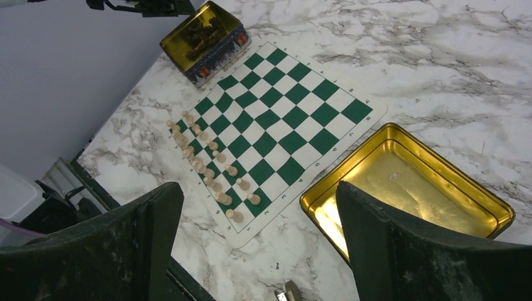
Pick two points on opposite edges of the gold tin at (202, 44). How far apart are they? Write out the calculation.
True span ≈ 18.7 cm
Endpoints: (177, 66), (234, 17)
Span in the image = √((234 - 177)² + (66 - 17)²) = 75 px
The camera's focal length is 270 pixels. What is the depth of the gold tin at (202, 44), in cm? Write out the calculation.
Depth = focal length × true span / span in the image = 270 × 18.7 / 75 = 67.3 cm
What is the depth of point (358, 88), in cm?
46.8
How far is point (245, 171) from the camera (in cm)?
47.7
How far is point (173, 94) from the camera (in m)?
0.649
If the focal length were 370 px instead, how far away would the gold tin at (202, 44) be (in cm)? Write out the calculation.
Depth = focal length × true span / span in the image = 370 × 18.7 / 75 = 92.3 cm
